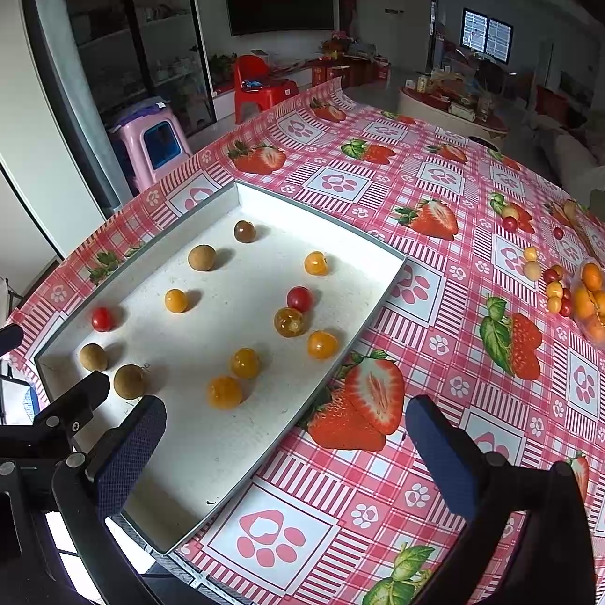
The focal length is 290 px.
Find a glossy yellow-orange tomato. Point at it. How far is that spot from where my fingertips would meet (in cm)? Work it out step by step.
Where the fingertips would meet: at (286, 396), depth ≈ 12.9 cm
Glossy yellow-orange tomato: at (246, 365), depth ≈ 20.1 cm
Ahead = object depth - fingertip depth = 20.1 - 12.9 = 7.2 cm
Right of the fingertips ≈ -2.8 cm
Down from the fingertips ≈ -0.2 cm
Total distance = √(ahead² + right² + down²) = √(7.2² + (-2.8)² + (-0.2)²) = 7.7 cm
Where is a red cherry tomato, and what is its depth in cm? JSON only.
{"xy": [298, 297], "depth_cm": 22.9}
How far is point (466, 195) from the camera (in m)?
0.336
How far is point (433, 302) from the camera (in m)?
0.245
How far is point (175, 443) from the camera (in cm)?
18.8
